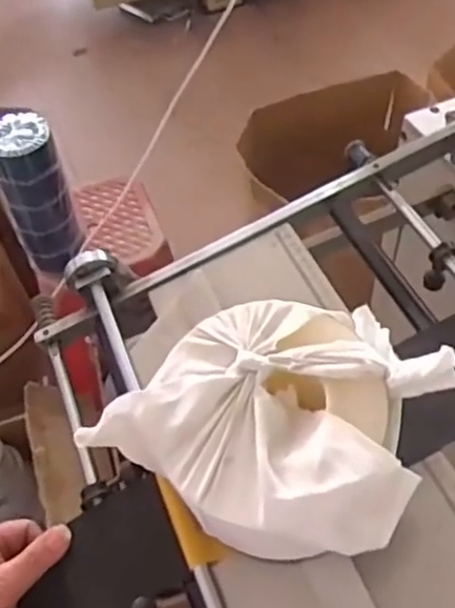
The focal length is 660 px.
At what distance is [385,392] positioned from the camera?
0.423 meters

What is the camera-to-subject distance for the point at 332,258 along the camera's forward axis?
0.770 meters

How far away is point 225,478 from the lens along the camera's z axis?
1.355 feet

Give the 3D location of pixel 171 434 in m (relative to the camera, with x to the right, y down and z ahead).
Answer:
(-0.036, 0.082, 0.431)

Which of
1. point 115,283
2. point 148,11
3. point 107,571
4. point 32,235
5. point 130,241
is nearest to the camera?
point 107,571

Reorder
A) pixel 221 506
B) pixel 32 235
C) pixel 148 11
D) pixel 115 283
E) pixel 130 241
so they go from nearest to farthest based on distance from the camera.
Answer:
1. pixel 221 506
2. pixel 115 283
3. pixel 32 235
4. pixel 130 241
5. pixel 148 11

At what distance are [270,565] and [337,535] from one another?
0.266 ft

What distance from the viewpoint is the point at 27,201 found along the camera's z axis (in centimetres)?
109.5

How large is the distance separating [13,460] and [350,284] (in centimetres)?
76.2

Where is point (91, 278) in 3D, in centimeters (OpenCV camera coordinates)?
(-12.3, -2.4, 59.3)

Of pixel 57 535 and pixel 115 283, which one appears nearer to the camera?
pixel 57 535

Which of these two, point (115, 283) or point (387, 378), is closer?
point (387, 378)

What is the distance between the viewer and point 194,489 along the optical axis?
1.349 ft

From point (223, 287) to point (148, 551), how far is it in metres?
0.212

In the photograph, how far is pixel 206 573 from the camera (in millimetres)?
457

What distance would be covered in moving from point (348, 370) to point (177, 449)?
0.119 metres

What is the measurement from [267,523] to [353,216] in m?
0.317

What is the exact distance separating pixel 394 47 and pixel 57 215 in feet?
6.067

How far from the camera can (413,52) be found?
8.130 feet

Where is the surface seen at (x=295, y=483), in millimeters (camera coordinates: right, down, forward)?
(39, 102, 396)

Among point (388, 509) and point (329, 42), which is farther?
point (329, 42)

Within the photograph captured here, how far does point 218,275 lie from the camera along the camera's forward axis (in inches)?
23.17

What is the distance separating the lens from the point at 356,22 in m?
2.490
